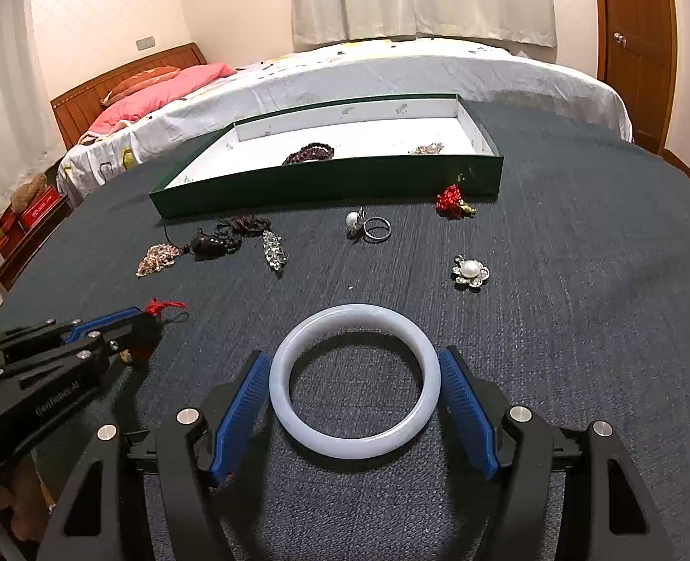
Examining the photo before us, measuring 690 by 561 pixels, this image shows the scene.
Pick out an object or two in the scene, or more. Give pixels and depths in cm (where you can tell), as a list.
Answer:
- white jade bangle (355, 382)
- bed (350, 74): 52.0 cm
- pearl ring (368, 228)
- pearl flower brooch (471, 273): 15.6 cm
- red ornament (453, 201): 19.4 cm

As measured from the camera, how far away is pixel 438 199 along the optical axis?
0.207 meters

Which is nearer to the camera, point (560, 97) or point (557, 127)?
point (557, 127)

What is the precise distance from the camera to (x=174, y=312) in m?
0.184

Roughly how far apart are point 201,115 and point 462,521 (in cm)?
87.7

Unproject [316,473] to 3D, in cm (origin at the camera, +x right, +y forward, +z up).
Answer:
(-1.2, 10.5, -7.8)

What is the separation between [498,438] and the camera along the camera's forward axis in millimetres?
65

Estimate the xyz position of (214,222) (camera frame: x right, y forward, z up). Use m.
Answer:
(-0.117, 0.253, 0.051)

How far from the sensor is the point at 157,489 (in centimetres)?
10.1

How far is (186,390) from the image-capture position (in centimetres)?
14.1

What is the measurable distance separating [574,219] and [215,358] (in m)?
0.258

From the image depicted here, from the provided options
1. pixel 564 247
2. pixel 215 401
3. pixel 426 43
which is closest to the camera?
pixel 215 401

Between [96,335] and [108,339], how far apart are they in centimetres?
1.1

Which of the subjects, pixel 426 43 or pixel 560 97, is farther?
pixel 426 43

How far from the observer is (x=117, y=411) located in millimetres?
133

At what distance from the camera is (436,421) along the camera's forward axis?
11.2cm

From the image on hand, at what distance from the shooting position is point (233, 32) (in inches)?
61.25

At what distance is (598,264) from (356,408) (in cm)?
17.2
